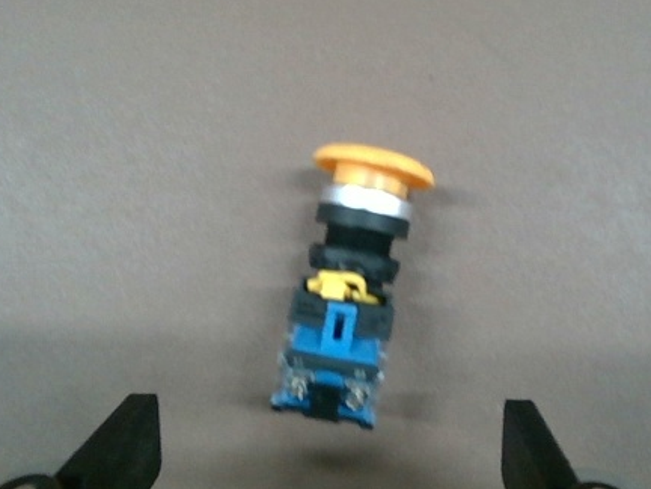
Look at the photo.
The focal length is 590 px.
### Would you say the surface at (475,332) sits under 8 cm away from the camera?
nope

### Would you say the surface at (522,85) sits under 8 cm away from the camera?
nope

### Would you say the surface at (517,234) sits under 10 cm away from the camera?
nope

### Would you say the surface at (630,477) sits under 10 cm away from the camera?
nope

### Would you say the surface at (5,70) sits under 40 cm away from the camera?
yep

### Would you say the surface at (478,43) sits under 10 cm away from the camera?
nope

